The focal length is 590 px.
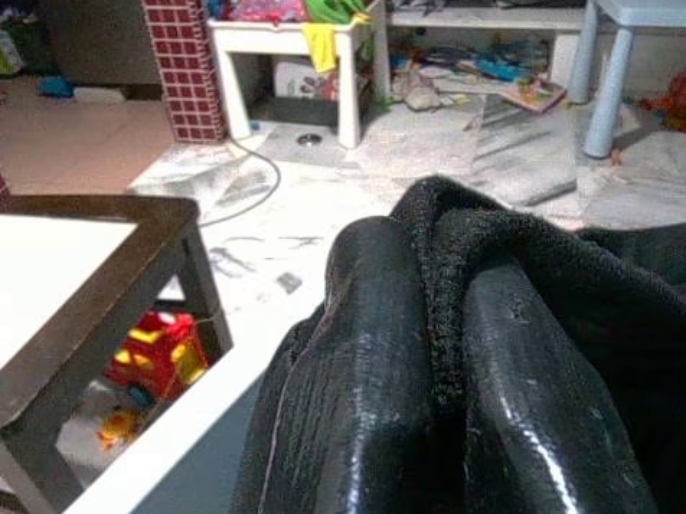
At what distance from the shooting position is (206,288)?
0.92 meters

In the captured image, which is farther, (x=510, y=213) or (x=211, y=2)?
(x=211, y=2)

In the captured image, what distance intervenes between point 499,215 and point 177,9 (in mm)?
1728

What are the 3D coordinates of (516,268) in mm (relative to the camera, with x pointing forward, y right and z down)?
(75, 23, 1)

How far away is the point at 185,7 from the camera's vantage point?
1596mm

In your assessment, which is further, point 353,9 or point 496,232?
point 353,9

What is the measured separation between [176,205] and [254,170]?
817 millimetres

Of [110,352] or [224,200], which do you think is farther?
[224,200]

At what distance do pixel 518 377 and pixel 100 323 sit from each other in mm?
684

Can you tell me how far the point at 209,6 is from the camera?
1.66 metres

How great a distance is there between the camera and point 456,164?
1.60 metres

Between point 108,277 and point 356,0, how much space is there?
47.00 inches

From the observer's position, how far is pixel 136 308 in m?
0.74

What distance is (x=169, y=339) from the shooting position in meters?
1.01

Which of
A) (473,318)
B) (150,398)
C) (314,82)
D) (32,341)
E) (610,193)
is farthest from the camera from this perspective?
(314,82)

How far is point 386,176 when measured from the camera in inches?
62.02

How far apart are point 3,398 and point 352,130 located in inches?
49.46

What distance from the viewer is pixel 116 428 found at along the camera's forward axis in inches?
39.68

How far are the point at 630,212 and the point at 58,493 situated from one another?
1.29 metres

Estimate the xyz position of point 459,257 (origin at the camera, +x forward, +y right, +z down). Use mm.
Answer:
(75, 15, 0)

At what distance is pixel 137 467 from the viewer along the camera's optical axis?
0.930ft

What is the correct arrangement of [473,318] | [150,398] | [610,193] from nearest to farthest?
[473,318] → [150,398] → [610,193]

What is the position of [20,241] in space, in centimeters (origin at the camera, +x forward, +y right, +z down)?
(83.1, -43.9, -2.3)
